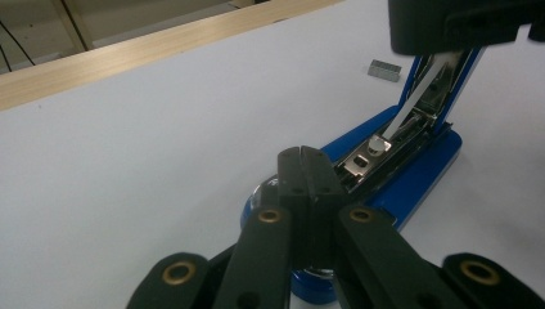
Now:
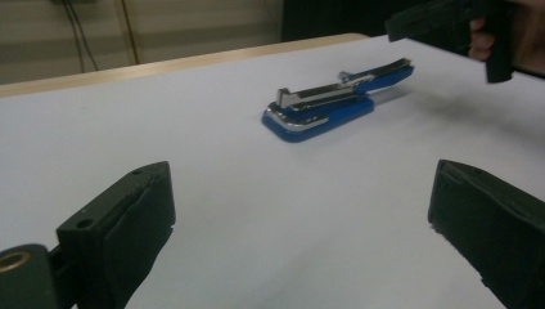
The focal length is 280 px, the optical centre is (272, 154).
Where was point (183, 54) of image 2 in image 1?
[136, 17]
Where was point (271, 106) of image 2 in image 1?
[259, 204]
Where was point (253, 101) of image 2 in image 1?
[219, 160]
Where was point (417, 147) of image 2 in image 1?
out of view
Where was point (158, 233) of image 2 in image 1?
on the gripper
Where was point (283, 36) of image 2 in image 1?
out of view
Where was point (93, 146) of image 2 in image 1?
out of view
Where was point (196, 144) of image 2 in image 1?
out of view
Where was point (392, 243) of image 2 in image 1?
out of view
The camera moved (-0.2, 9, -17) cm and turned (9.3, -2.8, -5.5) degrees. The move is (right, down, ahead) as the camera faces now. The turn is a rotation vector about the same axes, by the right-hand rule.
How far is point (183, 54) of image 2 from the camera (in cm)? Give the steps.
Match in image 1: (136, 17)
Lens distortion: small
With the camera's turn undone = (136, 17) rotated by (-9.3, 2.8, 5.5) degrees = (171, 61)
Parallax in x = 171 − 183 = -12 px
Pixels from centre = 171 − 272 = -101 px
Depth = (focal length × move right − pixels from centre × move ahead) ÷ parallax = (280 × (-0.2) − (-101) × (-17)) ÷ (-12) = (-56 − 1717) ÷ (-12) = -1773 ÷ (-12) = 147.8 cm
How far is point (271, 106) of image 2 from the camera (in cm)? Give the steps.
Match in image 1: (259, 204)
Lens distortion: small
With the camera's turn undone = (259, 204) rotated by (-9.3, 2.8, 5.5) degrees = (265, 252)
Parallax in y = 252 − 106 = 146 px
Pixels from centre = 252 − 154 = 98 px
Depth = (focal length × move down − pixels from centre × move ahead) ÷ parallax = (280 × 9 − 98 × (-17)) ÷ 146 = (2520 − (-1666)) ÷ 146 = 4186 ÷ 146 = 28.7 cm
